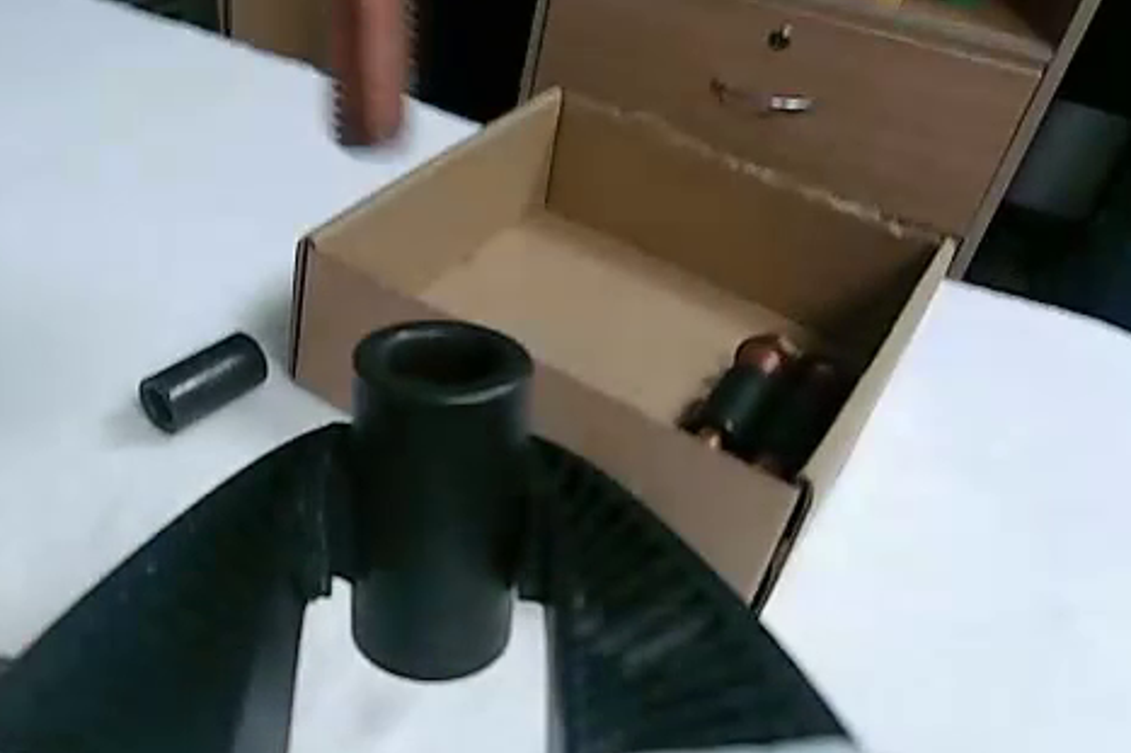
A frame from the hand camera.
The real-world width of the loose sleeve @ [202, 381] is close to 1.7 cm.
The camera sees the black sleeve @ [441, 441] at a depth of 12.0 cm.
The loose sleeve @ [202, 381] sits 30.4 cm from the camera.
In the real world, the longest dimension of the loose sleeve @ [202, 381] is about 3.6 cm.
